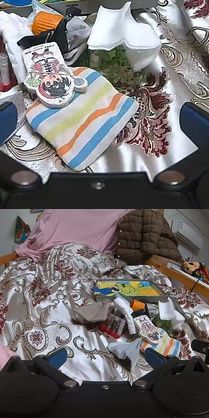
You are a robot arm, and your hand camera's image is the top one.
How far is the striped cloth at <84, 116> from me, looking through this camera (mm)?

311 millimetres

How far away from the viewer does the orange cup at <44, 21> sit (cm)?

36.1 centimetres

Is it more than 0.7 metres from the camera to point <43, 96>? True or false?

false

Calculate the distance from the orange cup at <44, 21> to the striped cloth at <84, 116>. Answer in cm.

16.4 centimetres

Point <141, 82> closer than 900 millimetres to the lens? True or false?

true

